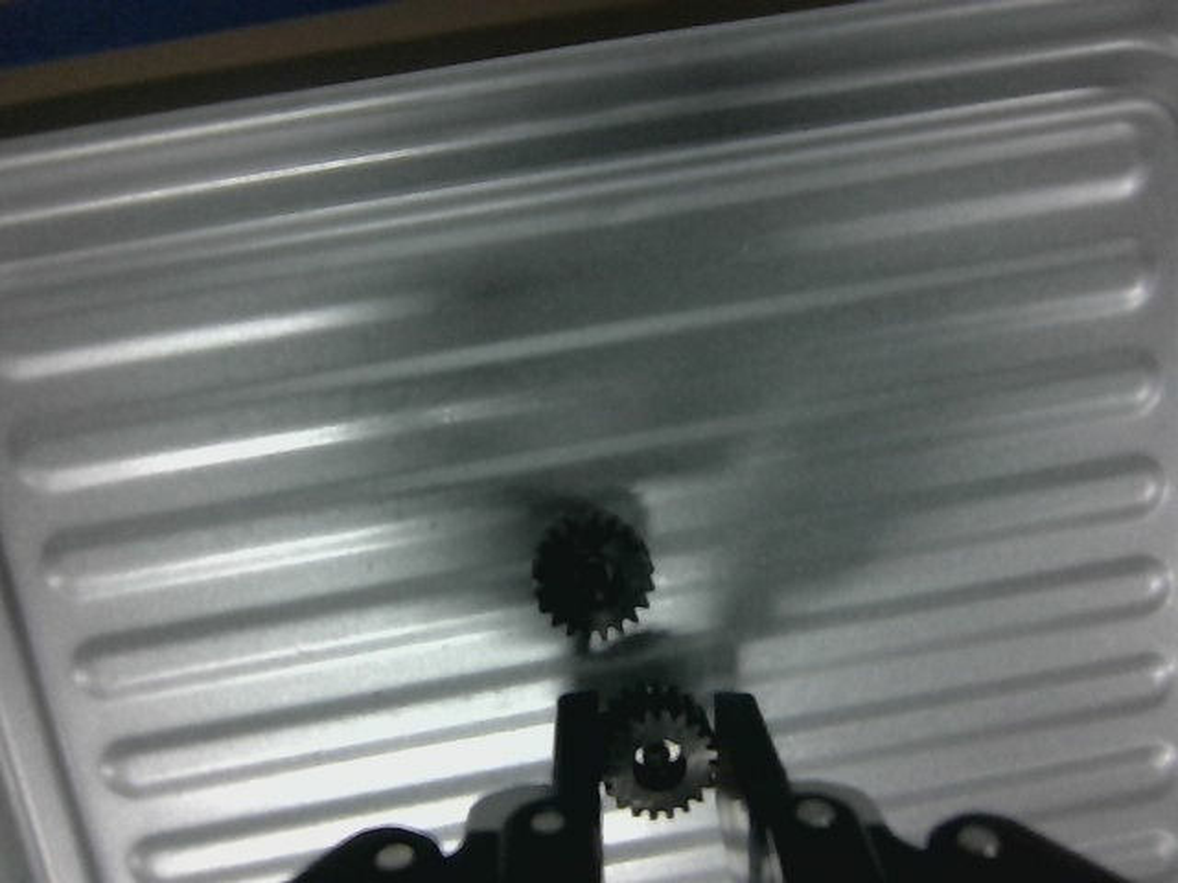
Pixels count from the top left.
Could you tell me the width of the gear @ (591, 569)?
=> Around 21 millimeters.
